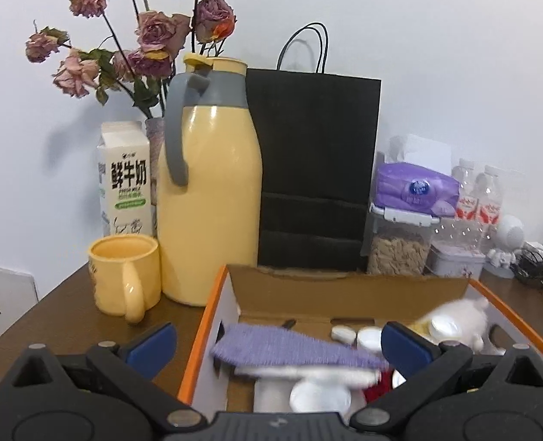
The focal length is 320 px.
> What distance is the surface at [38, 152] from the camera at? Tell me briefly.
Maybe 62.7cm.
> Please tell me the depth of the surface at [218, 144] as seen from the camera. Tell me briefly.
The depth is 35.9cm.
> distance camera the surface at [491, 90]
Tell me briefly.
The camera is 52.7cm from the surface at [491, 90].
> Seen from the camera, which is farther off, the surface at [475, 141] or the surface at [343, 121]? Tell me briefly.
The surface at [475, 141], by depth.
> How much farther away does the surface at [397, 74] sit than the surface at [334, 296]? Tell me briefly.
Just about 16.7cm.
